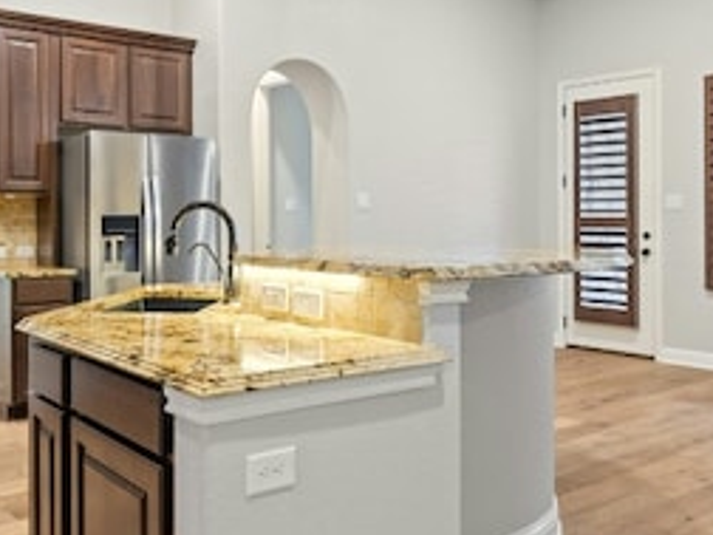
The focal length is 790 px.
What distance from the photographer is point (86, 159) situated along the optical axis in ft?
14.2

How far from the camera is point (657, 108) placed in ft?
22.0

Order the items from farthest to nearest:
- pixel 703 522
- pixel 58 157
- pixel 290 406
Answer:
pixel 58 157
pixel 703 522
pixel 290 406

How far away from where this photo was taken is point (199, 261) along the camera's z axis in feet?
15.7

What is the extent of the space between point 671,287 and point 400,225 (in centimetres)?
216

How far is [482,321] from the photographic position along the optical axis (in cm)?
250

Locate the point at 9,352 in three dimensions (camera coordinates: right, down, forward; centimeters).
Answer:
(-200, 49, 432)

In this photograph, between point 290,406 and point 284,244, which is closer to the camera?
point 290,406

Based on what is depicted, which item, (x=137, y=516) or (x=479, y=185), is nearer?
(x=137, y=516)

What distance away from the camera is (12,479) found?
3.39 m

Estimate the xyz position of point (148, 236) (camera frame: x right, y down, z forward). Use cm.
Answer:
(-125, -19, 454)

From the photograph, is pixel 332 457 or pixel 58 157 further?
pixel 58 157

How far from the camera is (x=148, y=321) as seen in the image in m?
2.28

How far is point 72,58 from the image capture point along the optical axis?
4.67m

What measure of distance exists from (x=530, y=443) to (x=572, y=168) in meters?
4.99

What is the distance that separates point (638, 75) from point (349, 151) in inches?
101

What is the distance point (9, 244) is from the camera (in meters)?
4.86

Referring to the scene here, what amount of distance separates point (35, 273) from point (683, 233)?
4.89 meters

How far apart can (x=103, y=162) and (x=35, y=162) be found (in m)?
0.56

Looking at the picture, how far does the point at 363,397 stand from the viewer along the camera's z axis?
1720 millimetres

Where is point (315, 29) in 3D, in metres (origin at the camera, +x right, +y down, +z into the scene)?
(-0.33, -1.73, 5.71)

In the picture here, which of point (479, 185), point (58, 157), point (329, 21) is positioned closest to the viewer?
point (58, 157)

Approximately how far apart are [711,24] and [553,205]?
1918 millimetres
